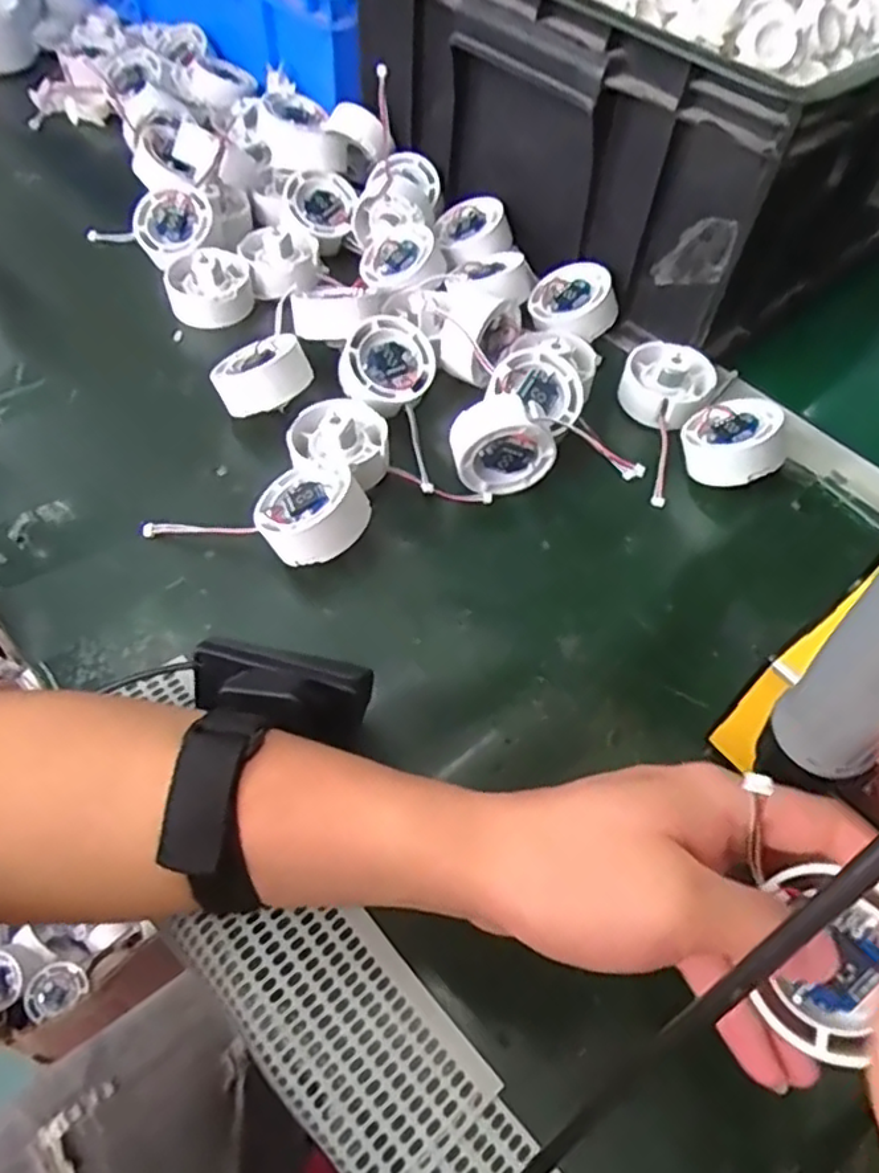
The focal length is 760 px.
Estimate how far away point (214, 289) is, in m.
0.489
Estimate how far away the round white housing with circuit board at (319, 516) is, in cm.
38.6
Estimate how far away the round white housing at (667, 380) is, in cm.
47.4
